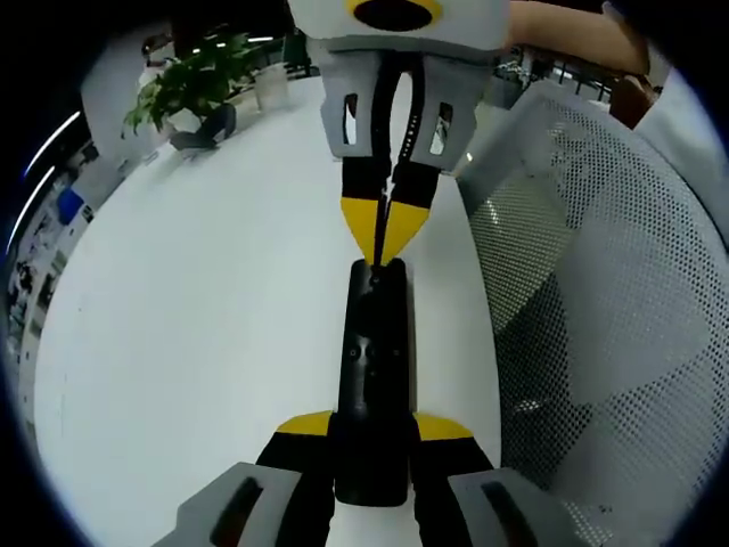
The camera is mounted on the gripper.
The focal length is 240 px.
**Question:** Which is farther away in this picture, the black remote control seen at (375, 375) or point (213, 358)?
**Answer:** point (213, 358)

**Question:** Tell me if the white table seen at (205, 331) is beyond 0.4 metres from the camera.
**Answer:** No

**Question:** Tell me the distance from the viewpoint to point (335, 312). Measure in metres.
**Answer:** 0.165

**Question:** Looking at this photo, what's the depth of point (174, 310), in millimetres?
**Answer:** 166

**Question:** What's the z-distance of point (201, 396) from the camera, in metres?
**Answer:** 0.130

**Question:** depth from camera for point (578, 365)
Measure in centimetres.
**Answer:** 11.9

